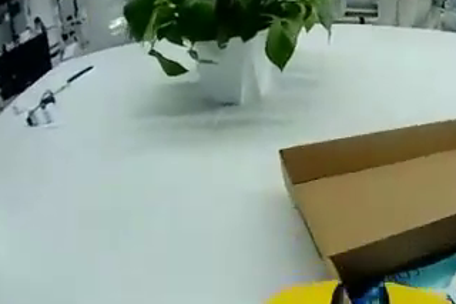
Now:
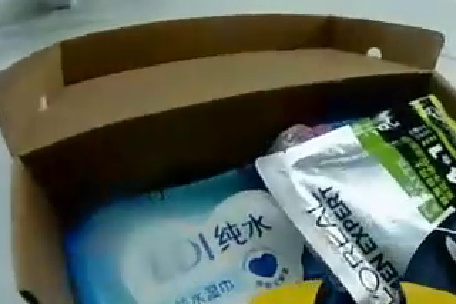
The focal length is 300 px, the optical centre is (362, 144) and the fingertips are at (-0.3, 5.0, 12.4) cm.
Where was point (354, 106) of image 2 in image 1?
out of view
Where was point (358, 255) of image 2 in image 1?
out of view
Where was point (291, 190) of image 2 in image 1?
out of view
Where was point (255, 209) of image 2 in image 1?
out of view
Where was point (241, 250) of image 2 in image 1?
out of view
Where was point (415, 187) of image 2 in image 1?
out of view
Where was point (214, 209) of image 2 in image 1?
[452, 278]
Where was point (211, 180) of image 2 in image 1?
[448, 259]
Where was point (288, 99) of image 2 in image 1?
out of view
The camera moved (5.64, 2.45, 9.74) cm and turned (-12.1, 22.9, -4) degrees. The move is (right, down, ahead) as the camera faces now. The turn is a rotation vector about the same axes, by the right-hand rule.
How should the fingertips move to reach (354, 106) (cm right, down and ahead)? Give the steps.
In image 1: out of view, so can't triangulate
Depth by eye ≈ 20.8 cm
Right of the camera = (x - centre x) * depth / focal length = (354 - 362) * 20.8 / 300 = -0.6 cm
Down from the camera = (y - centre y) * depth / focal length = (106 - 144) * 20.8 / 300 = -2.6 cm
Offset = (right, down, depth) - fingertips = (-0.6, -2.6, 20.8) - (-0.3, 5.0, 12.4) = (-0.3, -7.6, 8.4) cm
Would the fingertips close on that exact spot? no
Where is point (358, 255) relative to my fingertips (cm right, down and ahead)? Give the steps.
In image 1: out of view, so can't triangulate
Depth by eye ≈ 13.0 cm
Right of the camera ≈ -0.2 cm
Down from the camera ≈ 5.0 cm
Offset = (right, down, depth) - fingertips = (-0.2, 5.0, 13.0) - (-0.3, 5.0, 12.4) = (0.1, 0.0, 0.6) cm
Would the fingertips close on that exact spot? maybe
